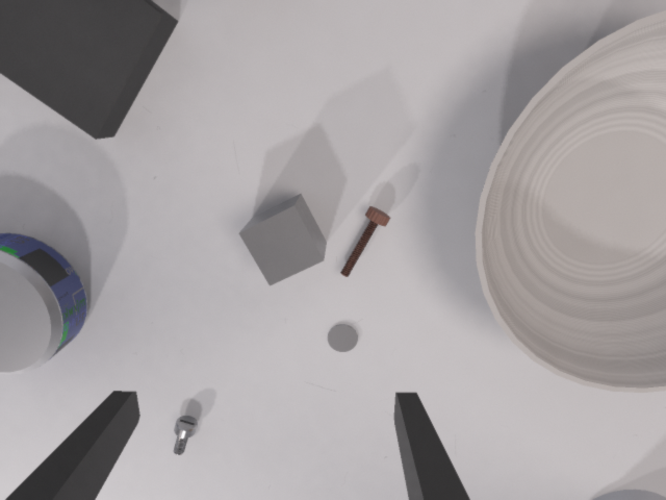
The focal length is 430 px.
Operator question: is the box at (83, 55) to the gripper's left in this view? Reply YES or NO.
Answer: YES.
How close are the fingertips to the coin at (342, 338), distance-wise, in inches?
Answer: Distance is 5.7in.
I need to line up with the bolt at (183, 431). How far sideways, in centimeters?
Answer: It comes to 8.1cm left.
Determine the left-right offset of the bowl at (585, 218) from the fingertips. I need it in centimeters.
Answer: Close to 17.4cm right.
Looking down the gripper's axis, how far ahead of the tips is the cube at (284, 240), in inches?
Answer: About 4.0in along the axis.
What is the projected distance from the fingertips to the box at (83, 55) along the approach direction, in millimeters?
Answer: That'd be 118mm.
